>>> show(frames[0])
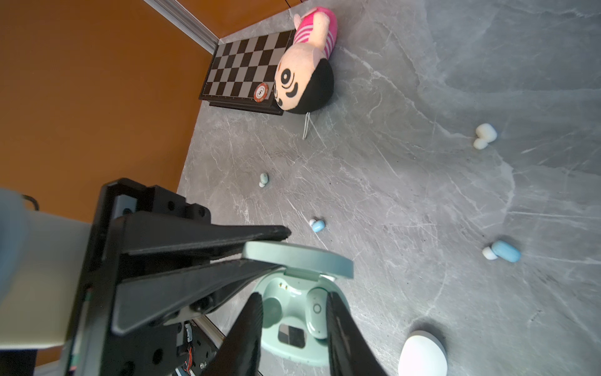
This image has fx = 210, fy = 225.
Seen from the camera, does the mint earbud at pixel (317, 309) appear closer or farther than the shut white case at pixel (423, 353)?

closer

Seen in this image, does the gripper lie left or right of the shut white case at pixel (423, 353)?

left

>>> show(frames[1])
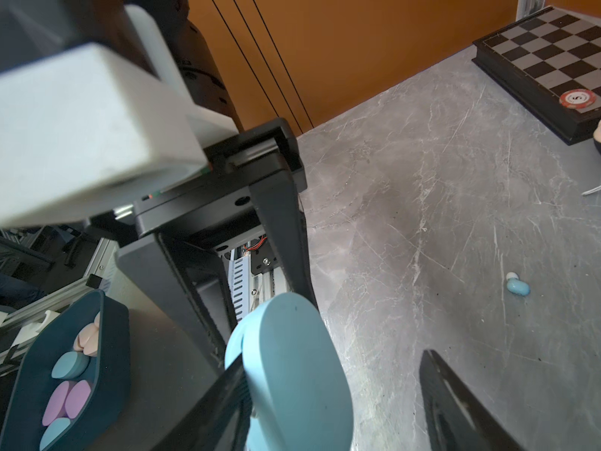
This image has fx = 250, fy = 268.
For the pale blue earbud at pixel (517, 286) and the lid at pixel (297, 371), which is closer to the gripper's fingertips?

lid

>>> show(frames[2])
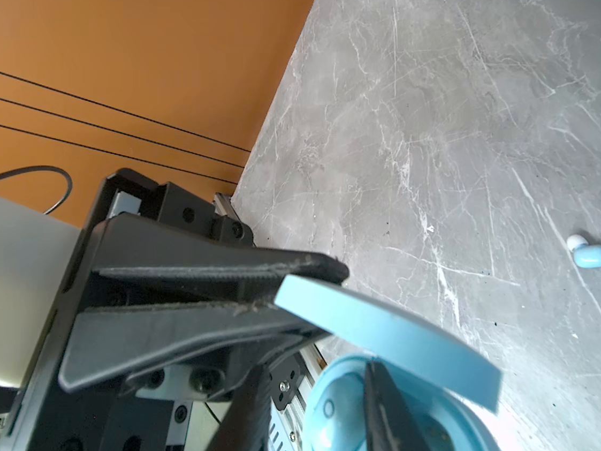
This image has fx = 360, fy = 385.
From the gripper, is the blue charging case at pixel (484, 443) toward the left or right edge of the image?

right

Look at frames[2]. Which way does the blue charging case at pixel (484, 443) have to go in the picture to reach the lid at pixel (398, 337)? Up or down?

up

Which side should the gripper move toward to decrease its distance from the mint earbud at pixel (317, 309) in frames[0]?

right

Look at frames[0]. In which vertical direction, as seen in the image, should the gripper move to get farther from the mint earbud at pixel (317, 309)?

up

